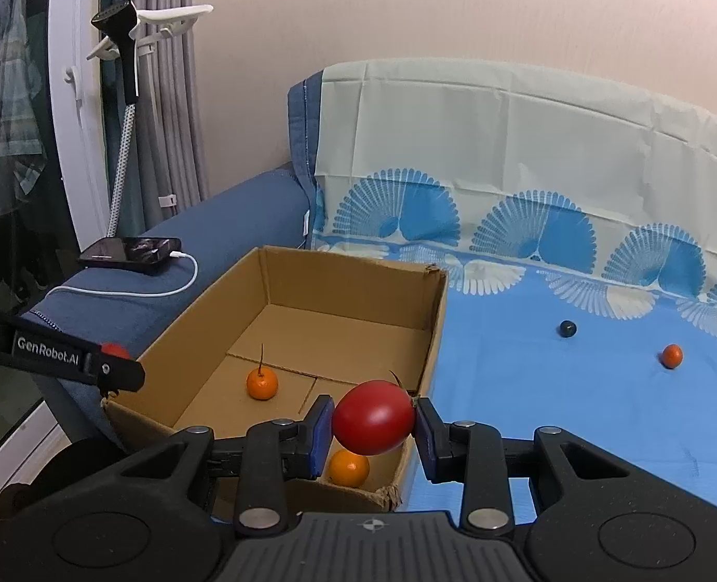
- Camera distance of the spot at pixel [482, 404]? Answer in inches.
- The spot at pixel [482, 404] is at a depth of 18.3 in.
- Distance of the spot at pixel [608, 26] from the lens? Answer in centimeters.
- In this image, the depth of the spot at pixel [608, 26] is roughly 59.7 cm.
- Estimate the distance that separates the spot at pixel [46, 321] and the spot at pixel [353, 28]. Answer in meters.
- In the real scene, the spot at pixel [46, 321] and the spot at pixel [353, 28] are separated by 0.905 m, point to point.
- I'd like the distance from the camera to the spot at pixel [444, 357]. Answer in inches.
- The spot at pixel [444, 357] is at a depth of 21.7 in.
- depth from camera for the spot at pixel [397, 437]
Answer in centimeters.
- The spot at pixel [397, 437] has a depth from the camera of 12.6 cm.
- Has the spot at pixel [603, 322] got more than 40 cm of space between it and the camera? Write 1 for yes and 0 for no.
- 1
